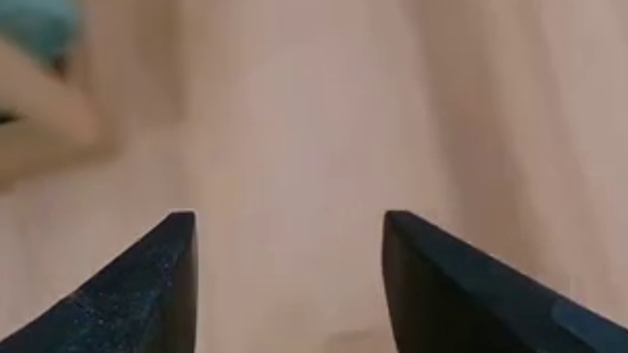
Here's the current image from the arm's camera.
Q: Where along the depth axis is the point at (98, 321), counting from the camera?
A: 7 cm
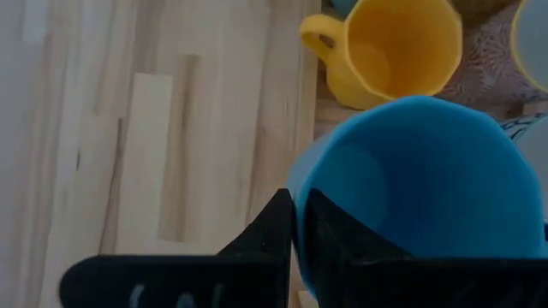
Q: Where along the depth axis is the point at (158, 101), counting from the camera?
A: 29 cm
